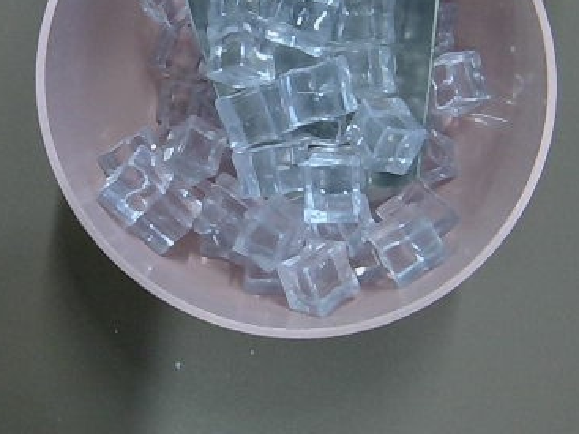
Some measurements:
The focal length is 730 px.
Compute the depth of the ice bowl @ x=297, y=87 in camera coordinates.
It's roughly 28.4 cm from the lens.
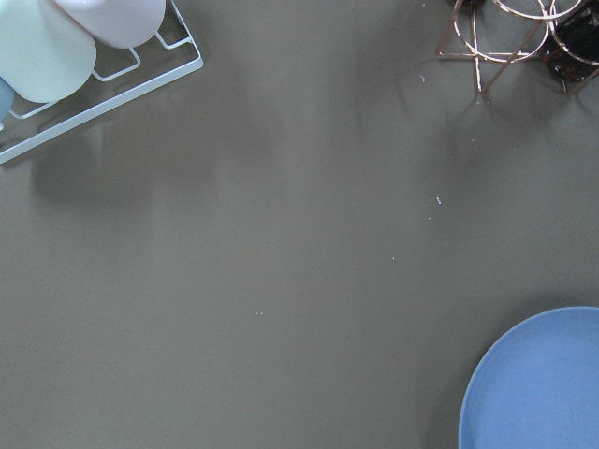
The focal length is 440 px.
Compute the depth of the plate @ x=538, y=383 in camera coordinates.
It's roughly 39.1 cm from the lens.
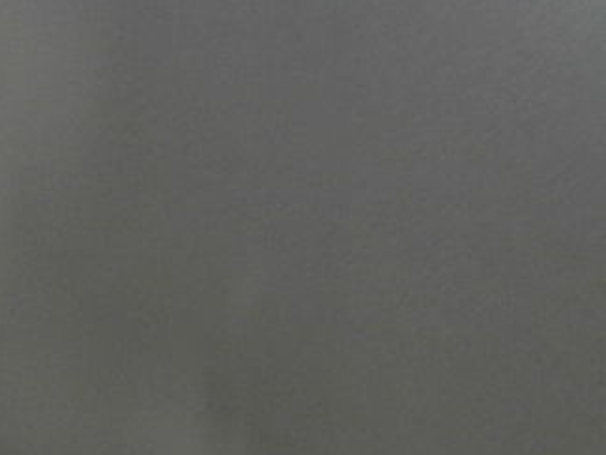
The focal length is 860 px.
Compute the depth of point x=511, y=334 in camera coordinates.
It's roughly 22.1 cm from the lens.
